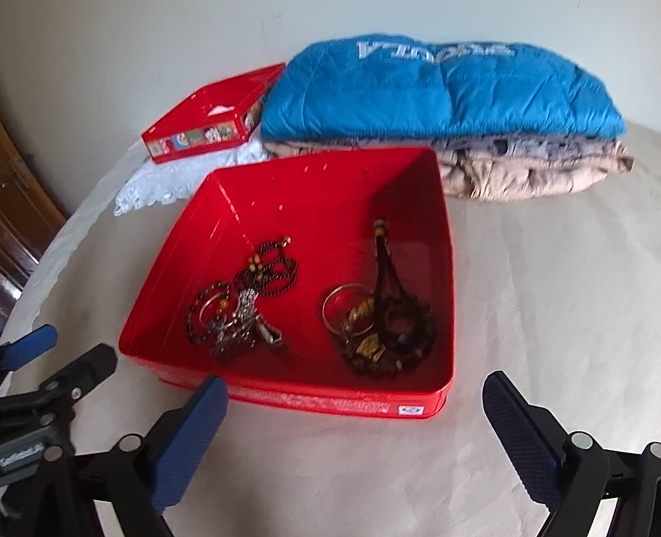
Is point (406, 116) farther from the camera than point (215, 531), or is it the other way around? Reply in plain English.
Point (406, 116) is more distant.
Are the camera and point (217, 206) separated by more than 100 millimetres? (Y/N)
Y
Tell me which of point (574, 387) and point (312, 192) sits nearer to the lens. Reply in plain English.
The closer one is point (574, 387).
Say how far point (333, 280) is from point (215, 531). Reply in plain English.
It comes to 243 millimetres.
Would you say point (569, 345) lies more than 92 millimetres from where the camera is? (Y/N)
Y
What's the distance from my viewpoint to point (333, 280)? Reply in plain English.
Somewhere near 292 millimetres.
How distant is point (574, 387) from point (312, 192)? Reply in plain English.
Best guess: 322 millimetres.
